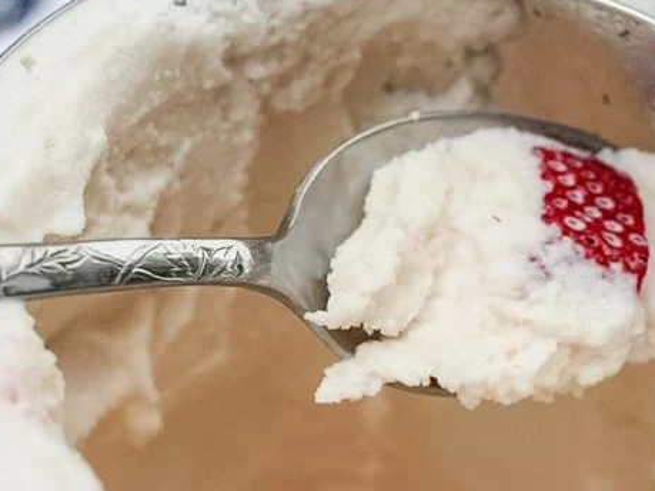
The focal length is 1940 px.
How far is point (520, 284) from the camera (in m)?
0.280
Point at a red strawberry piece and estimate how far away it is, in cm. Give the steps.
Position in the image: (595, 210)
Opposite edges: (544, 147), (645, 273)
Size in pixels = sqrt((645 - 544)**2 + (273 - 147)**2) = 161 px
Actual size ~ 2.4 cm
Depth = focal length * actual size / size in pixels = 1940 * 2.4 / 161 = 28.9 cm
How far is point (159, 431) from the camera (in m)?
0.301
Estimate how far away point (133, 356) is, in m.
0.292
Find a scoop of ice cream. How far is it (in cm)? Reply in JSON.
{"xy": [521, 269], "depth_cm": 28.1}
